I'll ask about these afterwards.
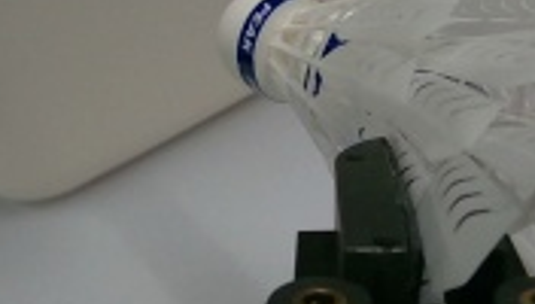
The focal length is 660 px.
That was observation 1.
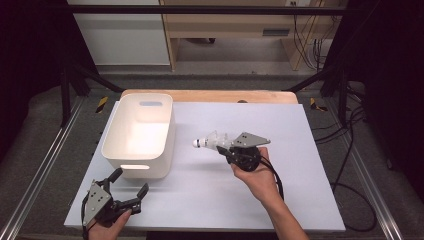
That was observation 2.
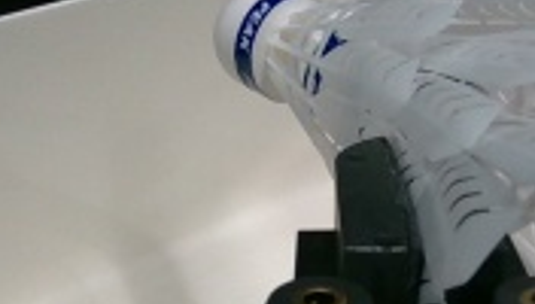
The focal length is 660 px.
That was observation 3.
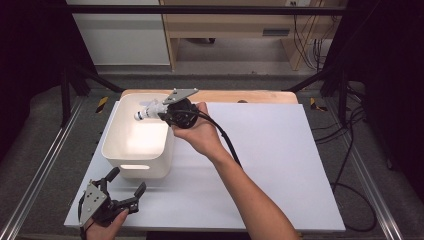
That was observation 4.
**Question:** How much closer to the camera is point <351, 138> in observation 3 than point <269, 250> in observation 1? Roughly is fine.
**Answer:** 0.15 m

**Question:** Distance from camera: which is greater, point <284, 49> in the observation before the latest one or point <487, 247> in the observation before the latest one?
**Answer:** point <284, 49> in the observation before the latest one

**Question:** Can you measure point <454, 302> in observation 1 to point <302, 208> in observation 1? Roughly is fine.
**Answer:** 0.19 m

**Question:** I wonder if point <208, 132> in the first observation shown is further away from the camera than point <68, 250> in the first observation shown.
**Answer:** yes

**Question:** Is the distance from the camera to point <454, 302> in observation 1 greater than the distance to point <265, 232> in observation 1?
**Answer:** no

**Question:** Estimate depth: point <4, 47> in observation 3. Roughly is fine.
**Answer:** 0.24 m

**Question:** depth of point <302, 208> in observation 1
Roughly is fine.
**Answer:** 0.27 m

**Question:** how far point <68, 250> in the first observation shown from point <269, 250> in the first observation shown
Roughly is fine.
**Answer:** 0.08 m

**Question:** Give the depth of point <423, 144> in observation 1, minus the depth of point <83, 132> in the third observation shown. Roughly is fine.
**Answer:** -0.18 m

